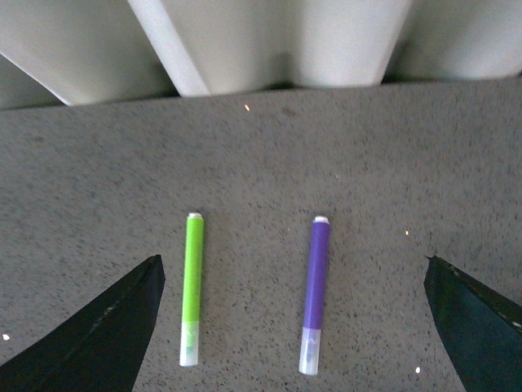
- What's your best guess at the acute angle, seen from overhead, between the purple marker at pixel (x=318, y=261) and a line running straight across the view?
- 82°.
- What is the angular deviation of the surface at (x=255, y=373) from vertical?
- 90°.
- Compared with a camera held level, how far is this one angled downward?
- 71°.
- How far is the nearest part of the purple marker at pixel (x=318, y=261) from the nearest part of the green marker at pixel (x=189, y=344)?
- 84 mm.
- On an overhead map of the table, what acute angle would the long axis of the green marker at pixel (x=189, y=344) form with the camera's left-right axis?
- 90°.
